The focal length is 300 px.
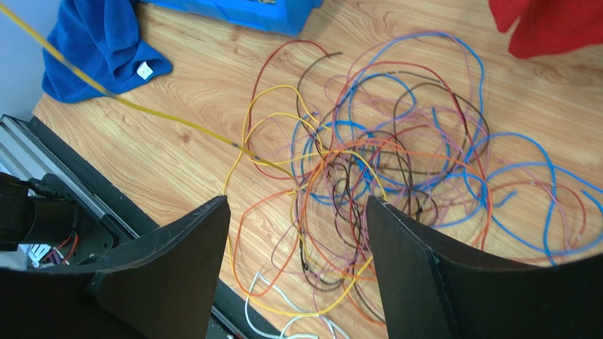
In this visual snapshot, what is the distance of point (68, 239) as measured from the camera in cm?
42.3

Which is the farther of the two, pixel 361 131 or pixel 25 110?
pixel 25 110

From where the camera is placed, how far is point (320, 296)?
12.31 inches

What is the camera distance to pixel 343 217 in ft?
1.059

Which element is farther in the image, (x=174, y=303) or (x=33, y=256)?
(x=33, y=256)

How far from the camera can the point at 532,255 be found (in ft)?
0.858

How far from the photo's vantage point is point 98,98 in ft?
1.649

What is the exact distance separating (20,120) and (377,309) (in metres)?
0.728

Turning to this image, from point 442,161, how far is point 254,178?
0.209m

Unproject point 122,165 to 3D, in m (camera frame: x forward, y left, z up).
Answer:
(0.449, 0.260, 0.004)

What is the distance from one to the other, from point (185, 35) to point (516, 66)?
44.1 centimetres

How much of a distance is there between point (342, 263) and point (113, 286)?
0.278 m

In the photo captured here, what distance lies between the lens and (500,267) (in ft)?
0.195

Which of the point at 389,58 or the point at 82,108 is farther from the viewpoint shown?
the point at 82,108

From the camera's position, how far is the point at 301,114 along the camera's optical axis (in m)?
0.370

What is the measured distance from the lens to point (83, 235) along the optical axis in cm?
42.6

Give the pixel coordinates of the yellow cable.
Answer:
(142, 109)

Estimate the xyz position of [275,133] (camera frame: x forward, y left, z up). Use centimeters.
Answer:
(37.5, 2.7, 4.3)
